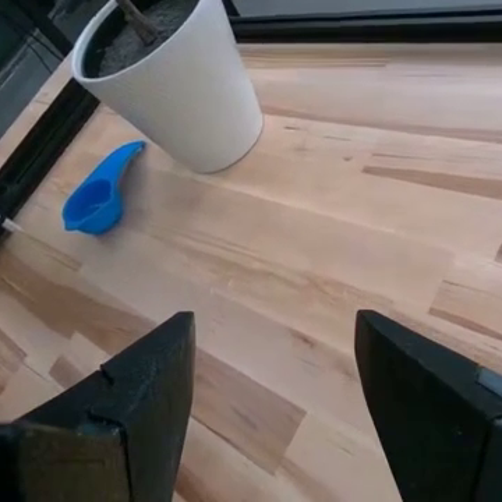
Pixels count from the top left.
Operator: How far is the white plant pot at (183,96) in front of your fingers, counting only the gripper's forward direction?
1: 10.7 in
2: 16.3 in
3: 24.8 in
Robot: 1
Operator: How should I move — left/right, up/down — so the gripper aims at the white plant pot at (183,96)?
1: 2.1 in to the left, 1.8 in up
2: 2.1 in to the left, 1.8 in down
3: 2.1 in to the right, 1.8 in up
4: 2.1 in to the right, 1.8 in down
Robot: 1
